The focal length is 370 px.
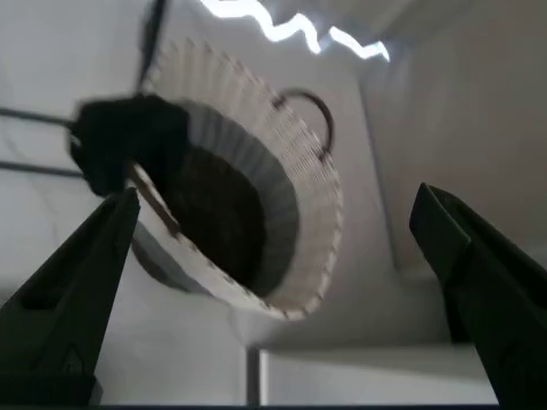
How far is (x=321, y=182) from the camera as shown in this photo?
2.393ft

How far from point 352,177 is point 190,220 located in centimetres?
63.9

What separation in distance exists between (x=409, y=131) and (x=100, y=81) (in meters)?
1.031

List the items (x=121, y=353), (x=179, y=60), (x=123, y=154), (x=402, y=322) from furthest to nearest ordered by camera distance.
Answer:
(x=402, y=322) > (x=121, y=353) > (x=179, y=60) > (x=123, y=154)

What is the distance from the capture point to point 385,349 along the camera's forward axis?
98.2 cm

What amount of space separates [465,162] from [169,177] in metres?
0.939

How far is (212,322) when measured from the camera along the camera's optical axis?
972mm

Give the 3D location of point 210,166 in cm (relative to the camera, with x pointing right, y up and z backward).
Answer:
(-16.9, 10.1, -96.1)

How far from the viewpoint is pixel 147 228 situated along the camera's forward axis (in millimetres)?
637

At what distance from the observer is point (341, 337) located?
45.49 inches

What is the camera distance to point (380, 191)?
55.24 inches

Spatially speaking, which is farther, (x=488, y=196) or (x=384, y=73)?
(x=384, y=73)

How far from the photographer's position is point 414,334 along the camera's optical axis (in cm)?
129.7

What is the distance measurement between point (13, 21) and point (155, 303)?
2.855ft

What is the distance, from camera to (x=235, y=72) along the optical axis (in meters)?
0.707

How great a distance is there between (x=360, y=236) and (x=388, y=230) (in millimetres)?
126

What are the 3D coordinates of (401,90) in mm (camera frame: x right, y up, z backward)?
(468, 421, -1382)

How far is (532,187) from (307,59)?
0.864 metres

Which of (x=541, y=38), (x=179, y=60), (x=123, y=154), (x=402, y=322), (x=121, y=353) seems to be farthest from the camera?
(x=402, y=322)

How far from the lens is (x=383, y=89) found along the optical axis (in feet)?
4.759

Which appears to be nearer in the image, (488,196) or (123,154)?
(123,154)

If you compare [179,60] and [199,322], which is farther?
[199,322]

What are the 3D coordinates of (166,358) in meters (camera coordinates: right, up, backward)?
(-0.267, -0.382, -0.896)
